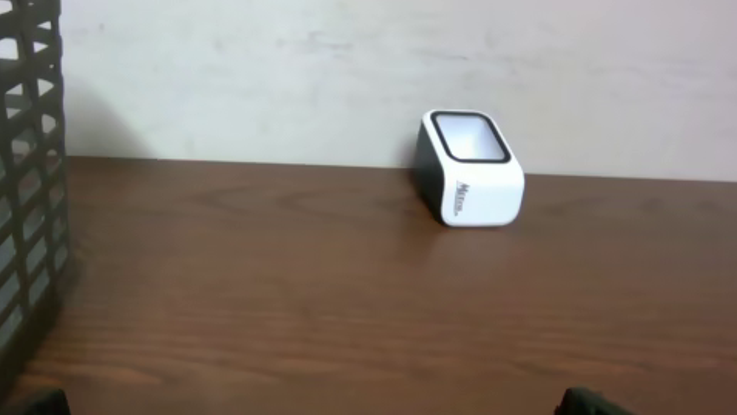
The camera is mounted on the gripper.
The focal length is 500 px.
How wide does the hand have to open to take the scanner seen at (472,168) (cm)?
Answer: 11.9 cm.
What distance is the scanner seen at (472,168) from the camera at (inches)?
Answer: 19.4 in.
